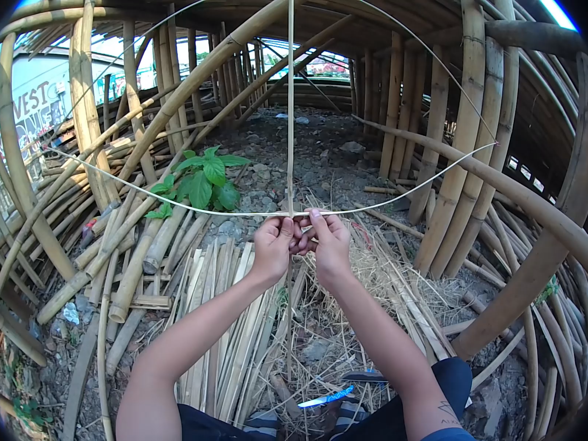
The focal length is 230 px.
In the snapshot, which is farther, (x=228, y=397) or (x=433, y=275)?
(x=433, y=275)

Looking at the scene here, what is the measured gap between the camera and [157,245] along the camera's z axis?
2.695 feet

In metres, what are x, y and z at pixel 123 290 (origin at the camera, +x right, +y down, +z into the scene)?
(-0.638, 0.259, 0.638)

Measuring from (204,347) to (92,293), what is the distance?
0.770 metres

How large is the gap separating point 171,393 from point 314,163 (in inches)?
70.55

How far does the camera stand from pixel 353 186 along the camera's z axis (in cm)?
154.8

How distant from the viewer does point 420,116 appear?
1.328 meters

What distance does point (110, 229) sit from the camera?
817 millimetres

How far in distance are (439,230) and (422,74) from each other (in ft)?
3.942

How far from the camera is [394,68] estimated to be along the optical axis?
118.1cm

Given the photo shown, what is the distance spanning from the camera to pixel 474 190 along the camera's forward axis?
635mm

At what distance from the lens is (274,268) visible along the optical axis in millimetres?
338

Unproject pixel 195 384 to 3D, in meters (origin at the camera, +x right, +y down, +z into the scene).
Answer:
(-0.299, 0.502, 0.509)

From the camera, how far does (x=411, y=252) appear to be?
1.042 m

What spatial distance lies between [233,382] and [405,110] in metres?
1.774

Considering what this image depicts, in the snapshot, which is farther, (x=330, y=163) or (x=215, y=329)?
(x=330, y=163)

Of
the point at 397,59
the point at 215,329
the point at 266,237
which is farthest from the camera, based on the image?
the point at 397,59

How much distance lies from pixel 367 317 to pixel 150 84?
1001.6cm

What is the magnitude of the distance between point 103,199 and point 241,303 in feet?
4.238

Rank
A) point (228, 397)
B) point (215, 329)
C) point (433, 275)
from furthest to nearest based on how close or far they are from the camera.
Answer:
point (433, 275) → point (228, 397) → point (215, 329)

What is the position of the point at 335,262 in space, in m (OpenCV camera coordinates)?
(0.061, 0.061, 0.322)

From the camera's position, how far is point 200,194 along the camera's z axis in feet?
3.564

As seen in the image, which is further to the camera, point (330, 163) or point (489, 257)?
point (330, 163)
